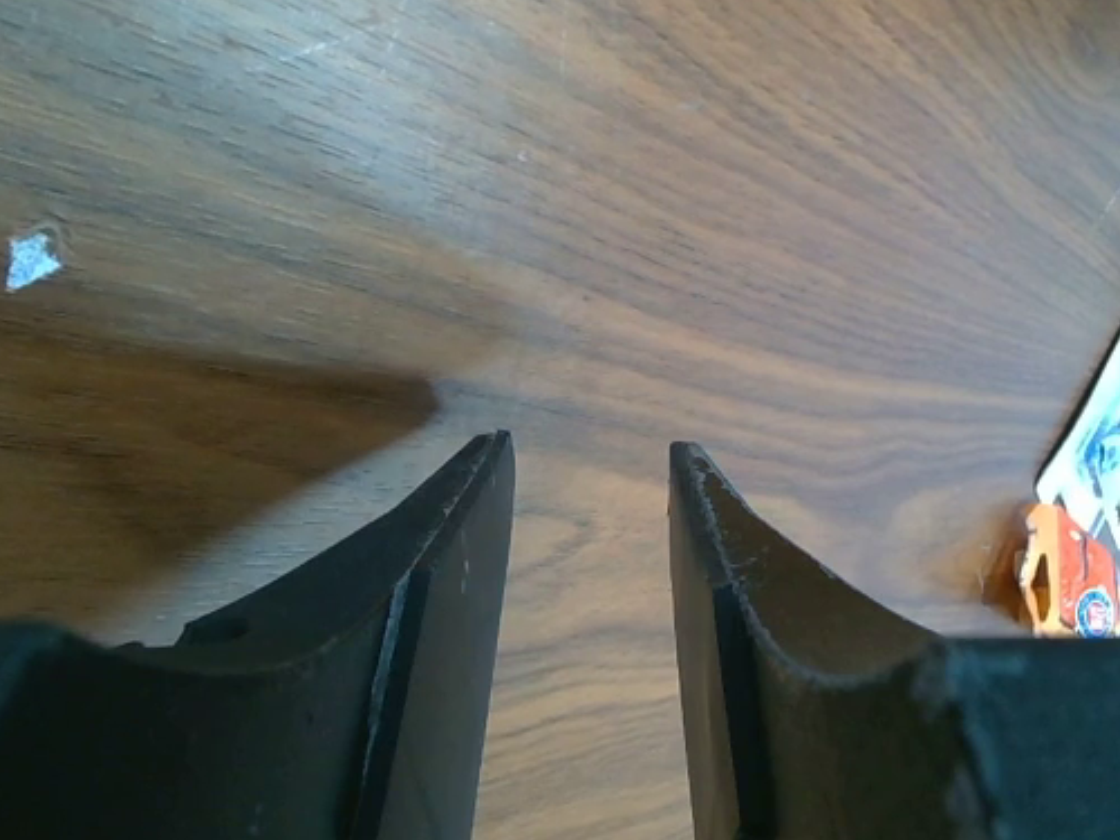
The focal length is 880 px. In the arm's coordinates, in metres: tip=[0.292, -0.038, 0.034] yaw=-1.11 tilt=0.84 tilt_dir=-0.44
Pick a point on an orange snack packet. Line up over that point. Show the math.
Orange snack packet: at (1074, 585)
Spot straight below the gripper: (503, 406)
Error right in the picture ≈ 0.278 m
Error up in the picture ≈ -0.173 m
Picture right, in the arm's axes = (cos(yaw), sin(yaw)) = (cos(-1.11), sin(-1.11)) = (0.445, -0.896)
Picture up, in the arm's axes = (-sin(yaw), cos(yaw)) = (0.896, 0.445)
Move = error right × picture right + error up × picture up = 0.278 × (0.445, -0.896) + (-0.173) × (0.896, 0.445) = (-0.031, -0.326) m
Goal = tip + move = (0.292, -0.038) + (-0.031, -0.326) = (0.261, -0.364) m
Distance to move = √((-0.031)² + (-0.326)²) = 0.327 m
Lined up already (within 0.02 m)? 0.327 ≥ 0.02, so no
